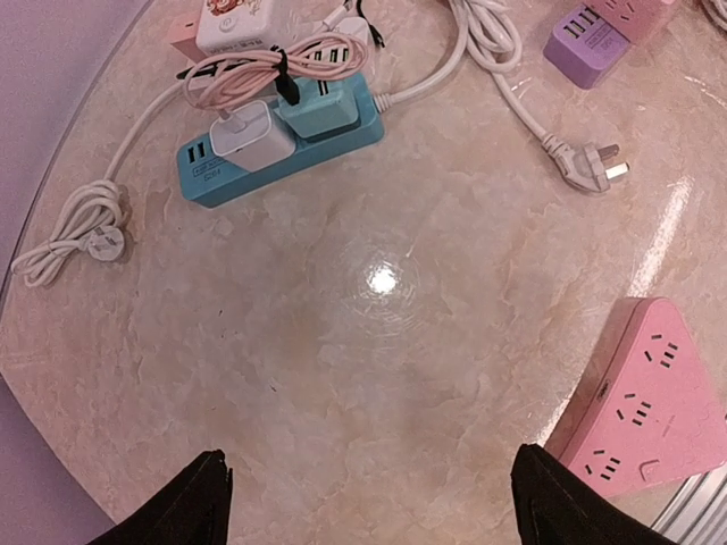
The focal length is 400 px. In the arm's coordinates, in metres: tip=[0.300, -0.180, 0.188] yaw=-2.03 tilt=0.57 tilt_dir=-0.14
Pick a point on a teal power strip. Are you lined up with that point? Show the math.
Teal power strip: pixel (210, 181)
Where the gripper would land: (420, 366)
Error right in the image: about -0.145 m
Error up in the image: about 0.136 m
Image right, in the arm's axes = (cos(yaw), sin(yaw)) = (cos(-2.03), sin(-2.03)) = (-0.443, -0.896)
Image up, in the arm's axes = (-sin(yaw), cos(yaw)) = (0.896, -0.443)
Move = error right * image right + error up * image up = -0.145 * (-0.443, -0.896) + 0.136 * (0.896, -0.443) = (0.186, 0.070) m
Goal = tip + move = (0.300, -0.180) + (0.186, 0.070) = (0.486, -0.110) m
Length of the move = sqrt(0.186^2 + 0.070^2) = 0.199 m
Lined up (within 0.02 m)? 0.199 >= 0.02, so no
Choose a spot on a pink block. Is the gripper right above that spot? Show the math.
Pink block: pixel (652, 428)
Where the gripper would land: (420, 366)
Error right in the image: about 0.159 m
Error up in the image: about -0.045 m
Image right, in the arm's axes = (cos(yaw), sin(yaw)) = (cos(-2.03), sin(-2.03)) = (-0.443, -0.896)
Image up, in the arm's axes = (-sin(yaw), cos(yaw)) = (0.896, -0.443)
Move = error right * image right + error up * image up = 0.159 * (-0.443, -0.896) + (-0.045) * (0.896, -0.443) = (-0.111, -0.123) m
Goal = tip + move = (0.300, -0.180) + (-0.111, -0.123) = (0.189, -0.303) m
Length of the move = sqrt((-0.111)^2 + (-0.123)^2) = 0.166 m
Lined up (within 0.02 m)? 0.166 >= 0.02, so no
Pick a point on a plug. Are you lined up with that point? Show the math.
Plug: pixel (582, 167)
Where the gripper would land: (420, 366)
Error right in the image: about 0.116 m
Error up in the image: about 0.129 m
Image right, in the arm's axes = (cos(yaw), sin(yaw)) = (cos(-2.03), sin(-2.03)) = (-0.443, -0.896)
Image up, in the arm's axes = (-sin(yaw), cos(yaw)) = (0.896, -0.443)
Move = error right * image right + error up * image up = 0.116 * (-0.443, -0.896) + 0.129 * (0.896, -0.443) = (0.064, -0.161) m
Goal = tip + move = (0.300, -0.180) + (0.064, -0.161) = (0.364, -0.341) m
Length of the move = sqrt(0.064^2 + (-0.161)^2) = 0.173 m
Lined up (within 0.02 m)? 0.173 >= 0.02, so no
